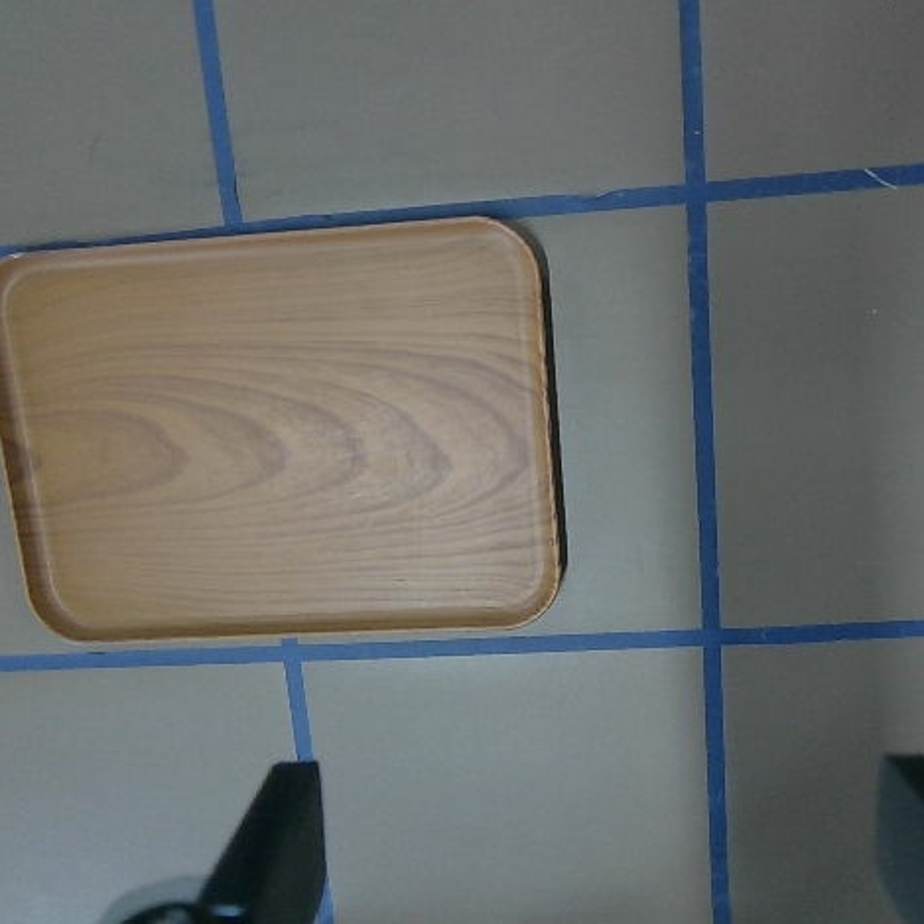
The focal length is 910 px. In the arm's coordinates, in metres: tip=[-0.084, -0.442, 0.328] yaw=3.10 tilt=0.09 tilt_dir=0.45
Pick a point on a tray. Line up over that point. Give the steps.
Tray: at (270, 432)
Spot straight below the gripper: (599, 462)
Offset right in the image ≈ -0.182 m
Offset up in the image ≈ 0.018 m
Image right, in the arm's axes = (cos(yaw), sin(yaw)) = (cos(3.10), sin(3.10)) = (-0.999, 0.042)
Image up, in the arm's axes = (-sin(yaw), cos(yaw)) = (-0.042, -0.999)
Move = offset right × image right + offset up × image up = -0.182 × (-0.999, 0.042) + 0.018 × (-0.042, -0.999) = (0.181, -0.026) m
Target = tip + move = (-0.084, -0.442) + (0.181, -0.026) = (0.097, -0.468) m
Length of the move = √(0.181² + (-0.026)²) = 0.183 m
Lined up to begin with (within 0.02 m)? 0.183 ≥ 0.02, so no
